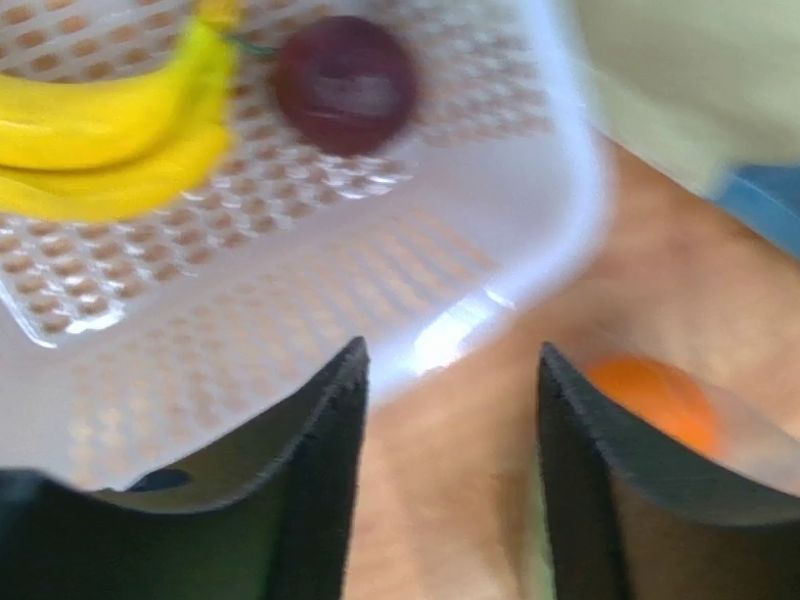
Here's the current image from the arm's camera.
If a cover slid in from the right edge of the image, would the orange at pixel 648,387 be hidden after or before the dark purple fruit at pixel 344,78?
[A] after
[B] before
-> [B]
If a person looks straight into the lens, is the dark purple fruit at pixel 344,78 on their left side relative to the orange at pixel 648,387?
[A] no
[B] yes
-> [A]
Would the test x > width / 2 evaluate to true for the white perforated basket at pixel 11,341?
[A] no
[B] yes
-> [A]
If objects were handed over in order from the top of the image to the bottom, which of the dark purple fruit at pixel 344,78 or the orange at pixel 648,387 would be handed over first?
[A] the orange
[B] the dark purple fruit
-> [B]
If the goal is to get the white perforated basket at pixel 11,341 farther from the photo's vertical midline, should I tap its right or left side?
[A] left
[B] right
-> [B]
